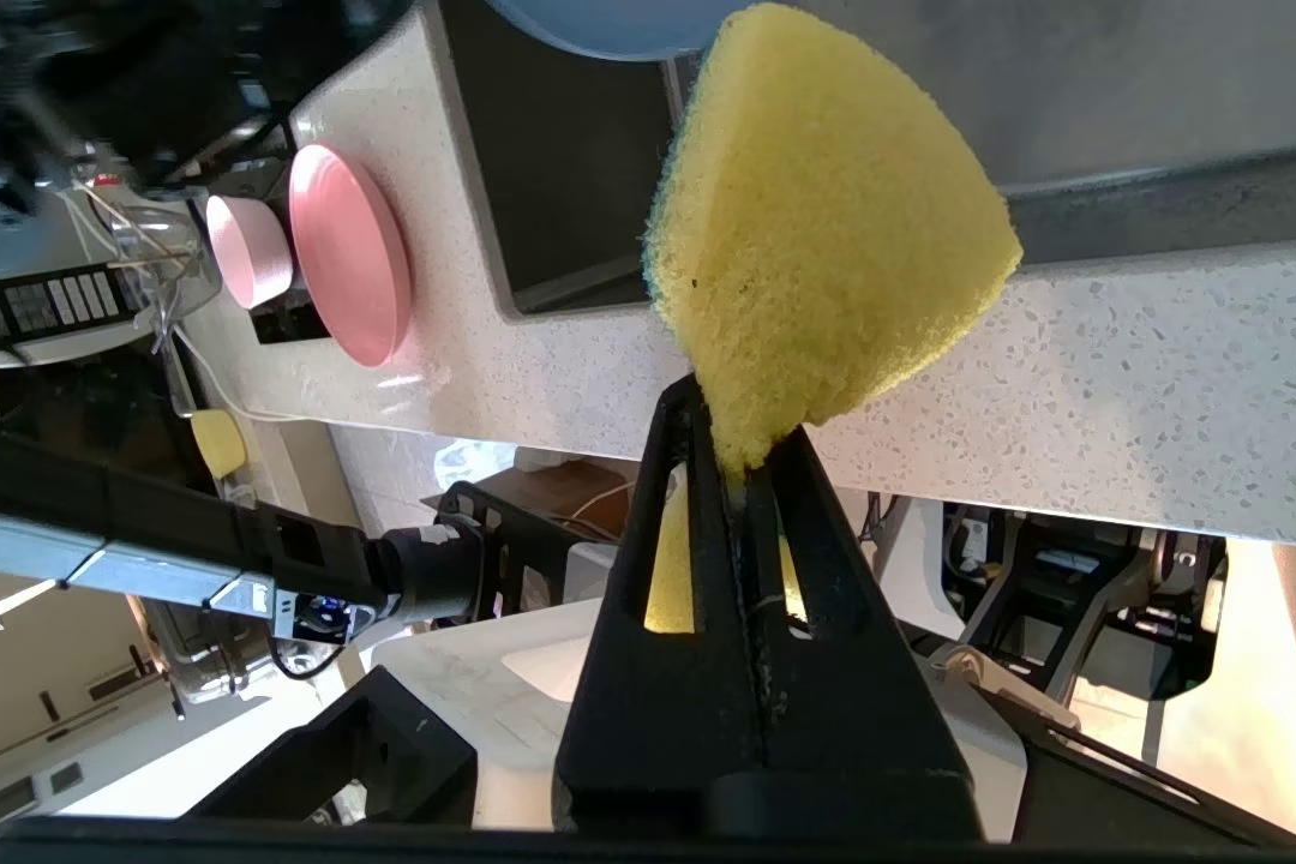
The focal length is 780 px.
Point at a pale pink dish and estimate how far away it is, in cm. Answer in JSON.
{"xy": [244, 250], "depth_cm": 81.2}
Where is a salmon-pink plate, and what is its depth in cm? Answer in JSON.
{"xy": [349, 271], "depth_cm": 72.3}
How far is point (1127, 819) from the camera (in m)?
0.351
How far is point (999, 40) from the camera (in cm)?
45.9
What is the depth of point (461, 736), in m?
0.326
